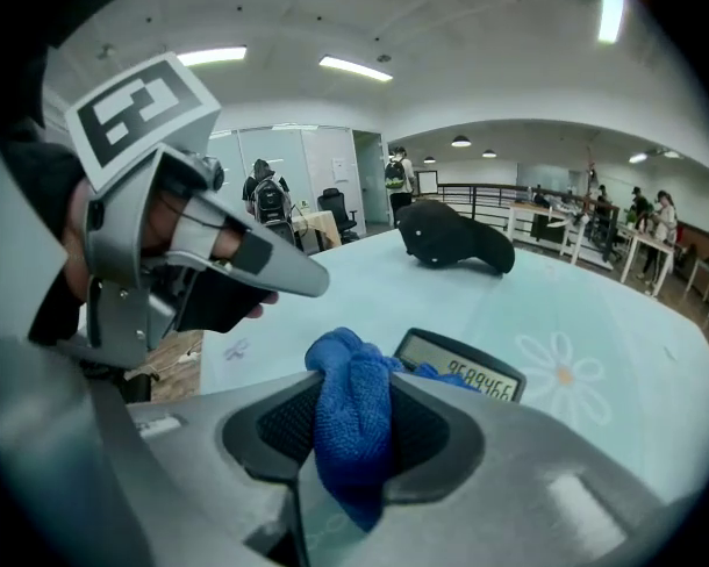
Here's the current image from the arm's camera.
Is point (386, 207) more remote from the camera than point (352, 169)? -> yep
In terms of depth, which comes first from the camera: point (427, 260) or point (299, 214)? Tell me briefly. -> From the camera's viewpoint, the closer of point (427, 260) and point (299, 214) is point (427, 260).
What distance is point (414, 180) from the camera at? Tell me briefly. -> Seen from the camera, point (414, 180) lies at a depth of 9.4 feet.
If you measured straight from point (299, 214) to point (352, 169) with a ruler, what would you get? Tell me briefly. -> In the real scene, point (299, 214) and point (352, 169) are separated by 5.2 feet, point to point.
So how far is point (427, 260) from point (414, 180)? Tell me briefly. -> In the real scene, point (427, 260) and point (414, 180) are separated by 10.7 feet, point to point.
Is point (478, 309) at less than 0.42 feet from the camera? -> nope
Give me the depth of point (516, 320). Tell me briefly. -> From where the picture was taken, point (516, 320) is about 0.7 feet away.
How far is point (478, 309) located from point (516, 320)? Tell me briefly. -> Point (516, 320) lies at a distance from point (478, 309) of about 0.2 feet.
